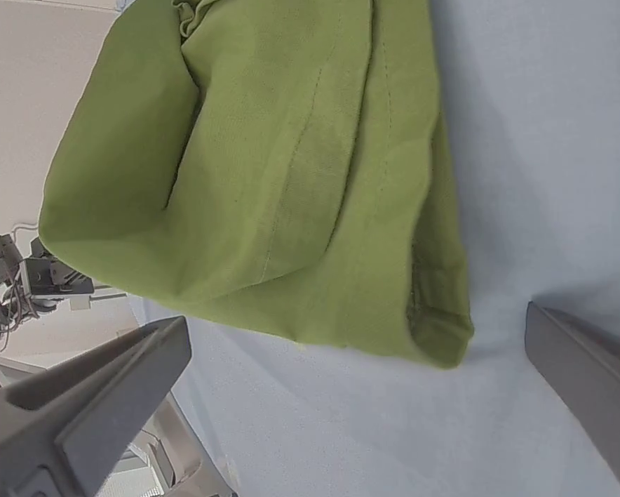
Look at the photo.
camera to the surface at (35,173) distance pls
Measure in centimetres.
approximately 248.8 cm
Pick the nearer of the surface at (227,30) and the surface at (35,26).
the surface at (227,30)
Tell which is farther away: the surface at (106,9) or the surface at (224,409).
the surface at (106,9)
